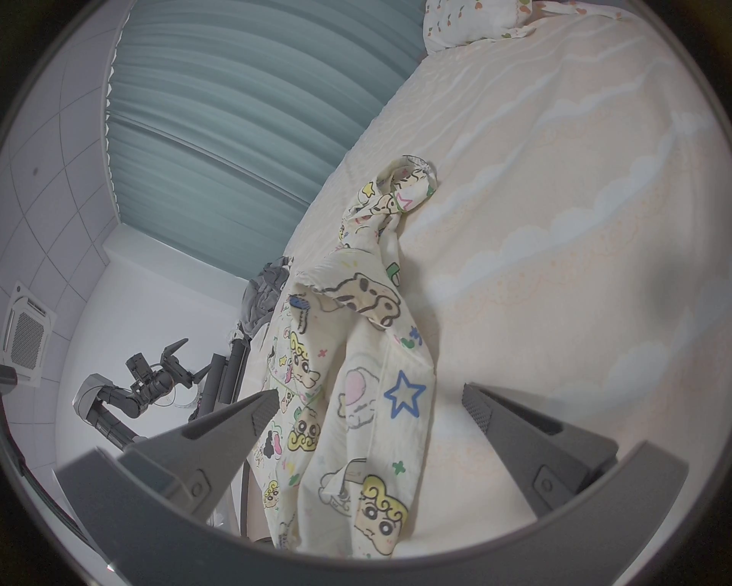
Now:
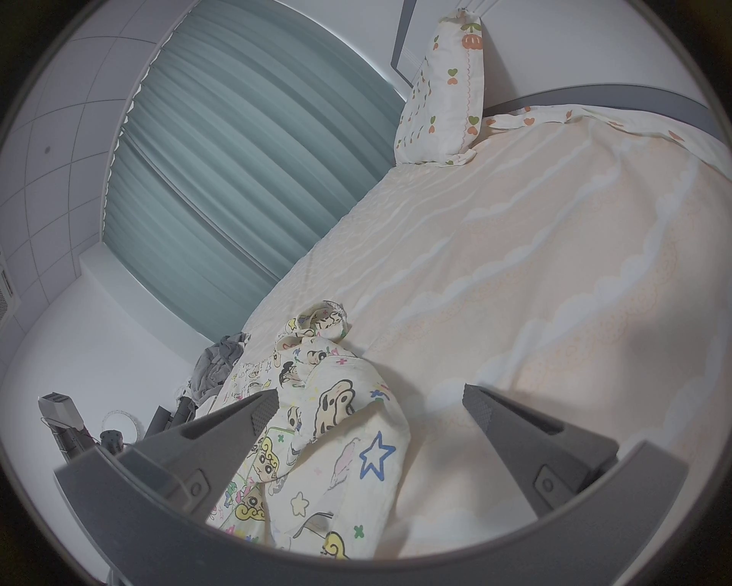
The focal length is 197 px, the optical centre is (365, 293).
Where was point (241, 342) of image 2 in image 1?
[285, 265]
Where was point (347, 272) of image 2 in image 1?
[415, 138]
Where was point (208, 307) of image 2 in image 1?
[244, 250]
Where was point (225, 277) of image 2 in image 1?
[255, 215]
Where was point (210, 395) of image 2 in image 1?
[262, 323]
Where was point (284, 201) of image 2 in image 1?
[303, 119]
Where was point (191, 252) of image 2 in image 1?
[215, 199]
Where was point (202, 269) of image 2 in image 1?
[230, 213]
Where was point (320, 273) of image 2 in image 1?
[371, 161]
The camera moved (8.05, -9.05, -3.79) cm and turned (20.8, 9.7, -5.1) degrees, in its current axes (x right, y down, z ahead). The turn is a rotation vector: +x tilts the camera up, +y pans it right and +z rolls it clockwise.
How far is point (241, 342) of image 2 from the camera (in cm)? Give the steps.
Match in image 1: (285, 265)
Lens distortion: too large to triangulate
Depth ≈ 81.4 cm
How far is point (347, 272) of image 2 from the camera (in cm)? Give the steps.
Match in image 1: (415, 138)
Lens distortion: too large to triangulate
Depth ≈ 37.8 cm
